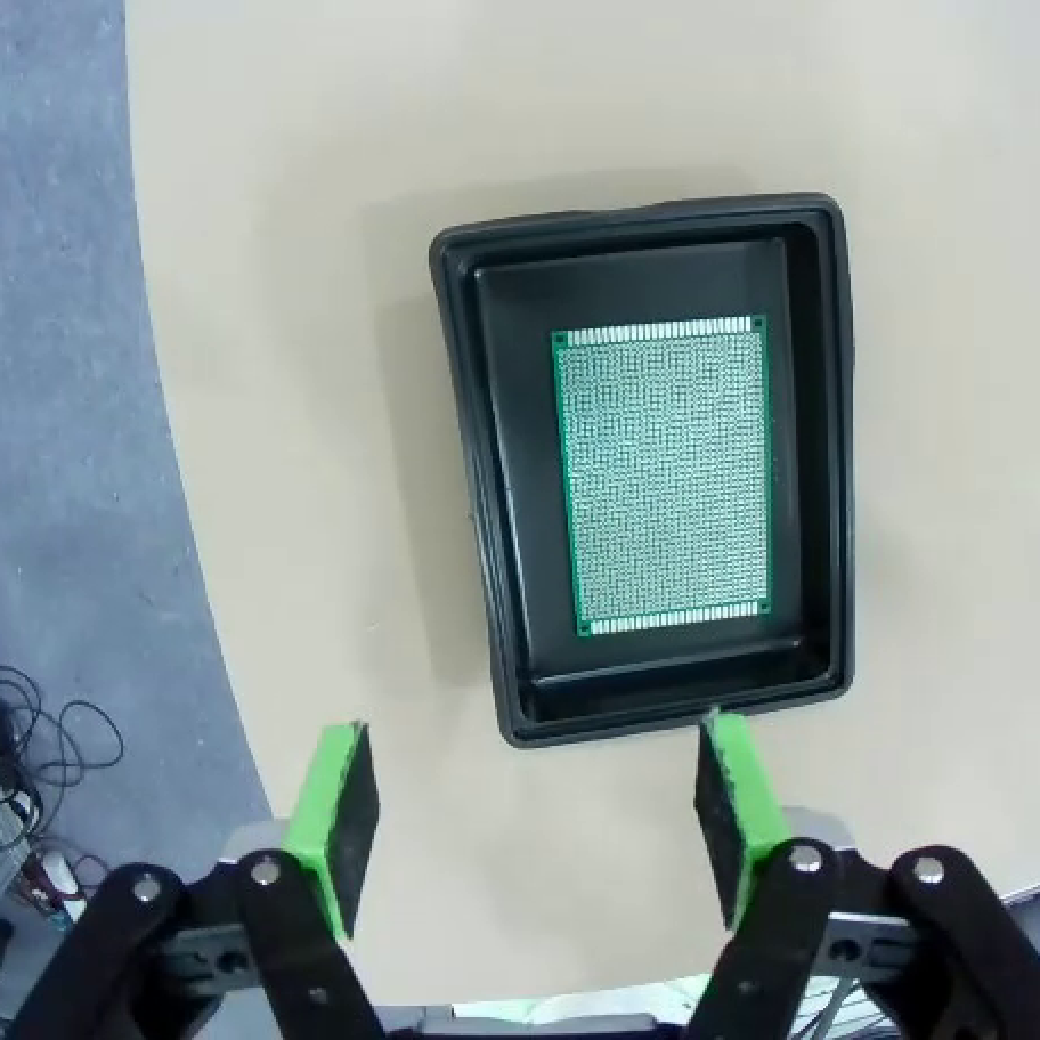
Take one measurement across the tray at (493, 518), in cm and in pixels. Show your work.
Physical size ≈ 13.3 cm
Edges: (470, 490), (852, 436)
Size in the image = √((852 − 470)² + (490 − 436)²) = 386 px
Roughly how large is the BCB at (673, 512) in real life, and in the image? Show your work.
Physical size ≈ 11.9 cm
Edges: (657, 322), (683, 624)
Size in the image = √((683 − 657)² + (624 − 322)²) = 303 px
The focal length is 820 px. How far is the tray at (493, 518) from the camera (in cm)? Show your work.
Depth = focal length × physical size ÷ size in the image = 820 × 13.3 ÷ 386 = 28.3 cm
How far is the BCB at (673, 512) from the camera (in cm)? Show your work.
Depth = focal length × physical size ÷ size in the image = 820 × 11.9 ÷ 303 = 32.2 cm
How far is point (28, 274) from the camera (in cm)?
106.1
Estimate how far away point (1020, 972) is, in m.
0.078
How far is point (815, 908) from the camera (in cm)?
9.6
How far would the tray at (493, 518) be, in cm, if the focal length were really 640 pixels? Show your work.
Depth = focal length × physical size ÷ size in the image = 640 × 13.3 ÷ 386 = 22.1 cm
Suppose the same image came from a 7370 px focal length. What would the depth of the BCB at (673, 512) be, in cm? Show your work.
Depth = focal length × physical size ÷ size in the image = 7370 × 11.9 ÷ 303 = 289.4 cm
